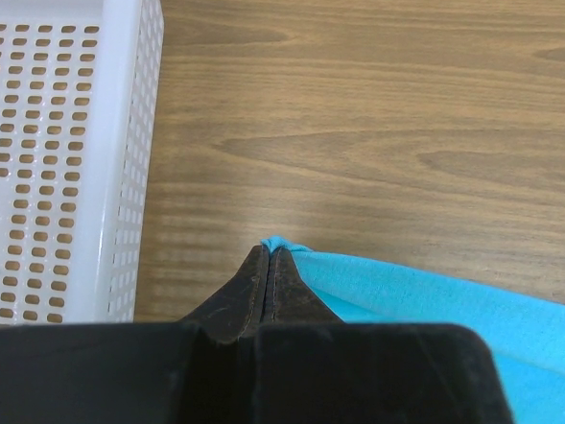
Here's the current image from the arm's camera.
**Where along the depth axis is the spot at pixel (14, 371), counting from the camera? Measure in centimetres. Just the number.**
3.2

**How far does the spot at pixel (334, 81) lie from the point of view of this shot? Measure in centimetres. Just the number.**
22.5

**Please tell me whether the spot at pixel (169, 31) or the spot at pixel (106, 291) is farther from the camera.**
spot at pixel (169, 31)

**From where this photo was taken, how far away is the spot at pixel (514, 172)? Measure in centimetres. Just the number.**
21.0

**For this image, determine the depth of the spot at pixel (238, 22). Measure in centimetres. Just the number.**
23.5

